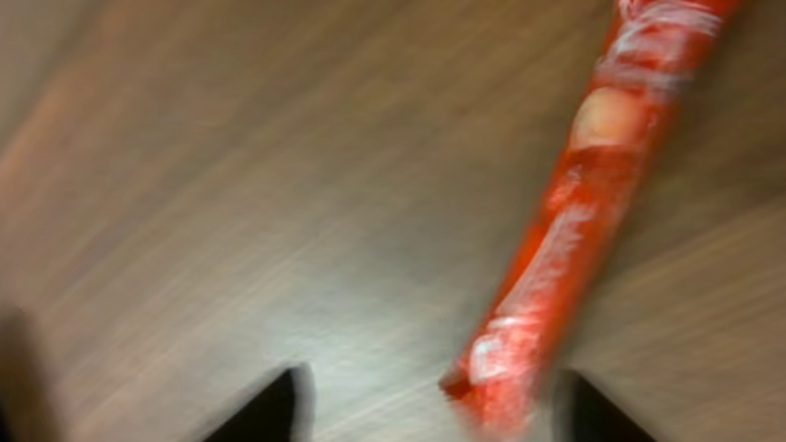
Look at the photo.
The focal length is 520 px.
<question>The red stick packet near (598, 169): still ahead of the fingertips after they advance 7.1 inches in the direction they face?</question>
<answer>No</answer>
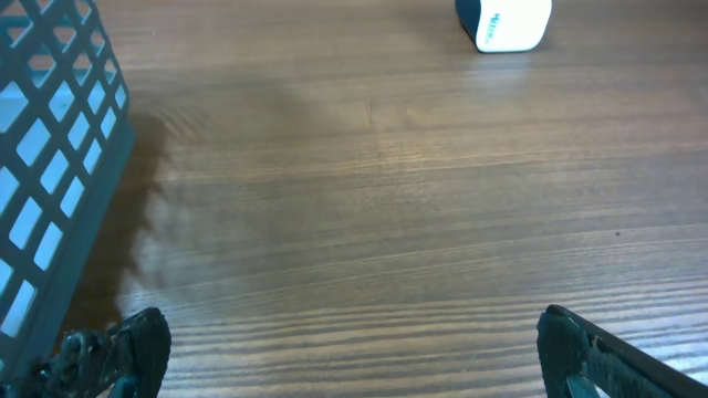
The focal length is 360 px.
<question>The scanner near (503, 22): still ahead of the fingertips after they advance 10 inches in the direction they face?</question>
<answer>Yes</answer>
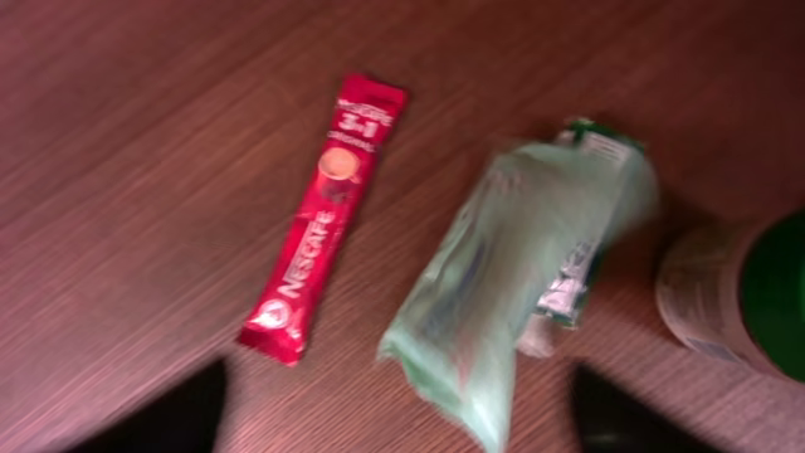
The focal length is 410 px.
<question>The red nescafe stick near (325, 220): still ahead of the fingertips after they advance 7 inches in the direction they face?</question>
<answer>No</answer>
